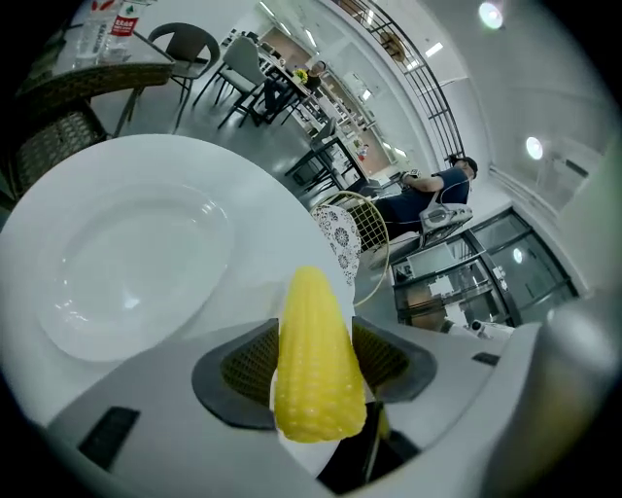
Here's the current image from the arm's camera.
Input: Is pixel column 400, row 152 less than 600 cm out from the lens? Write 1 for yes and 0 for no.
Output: 1
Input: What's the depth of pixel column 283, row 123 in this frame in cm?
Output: 218
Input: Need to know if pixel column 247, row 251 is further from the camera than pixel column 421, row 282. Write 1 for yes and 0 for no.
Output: 0
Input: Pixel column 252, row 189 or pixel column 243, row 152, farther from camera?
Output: pixel column 243, row 152
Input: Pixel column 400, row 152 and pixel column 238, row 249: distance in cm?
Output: 571
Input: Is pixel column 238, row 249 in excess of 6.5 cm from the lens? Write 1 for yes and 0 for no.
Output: 1
